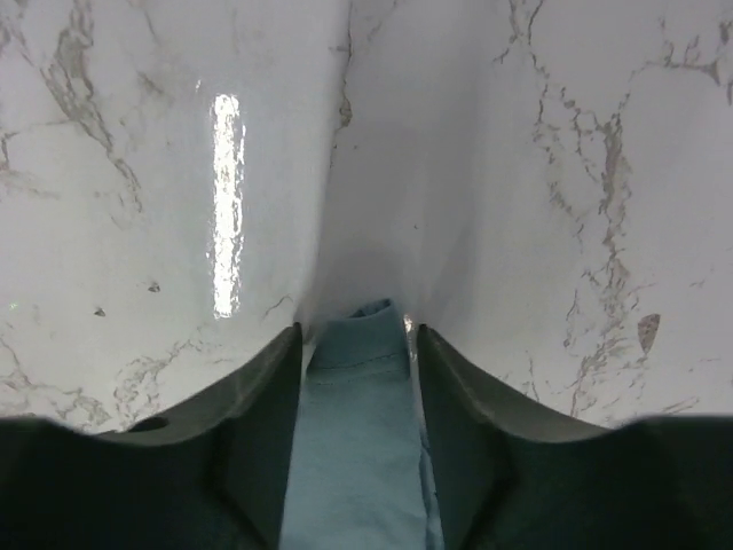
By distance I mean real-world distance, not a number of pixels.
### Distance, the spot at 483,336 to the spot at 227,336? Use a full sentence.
A straight line from the spot at 483,336 to the spot at 227,336 would be 8.8 cm long.

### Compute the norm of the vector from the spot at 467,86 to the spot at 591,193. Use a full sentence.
The estimated distance from the spot at 591,193 to the spot at 467,86 is 4.8 cm.

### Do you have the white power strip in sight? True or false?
false

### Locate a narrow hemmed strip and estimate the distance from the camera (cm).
355,458, 16.0 cm

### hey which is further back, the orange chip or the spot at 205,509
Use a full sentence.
I can't find the orange chip in this picture.

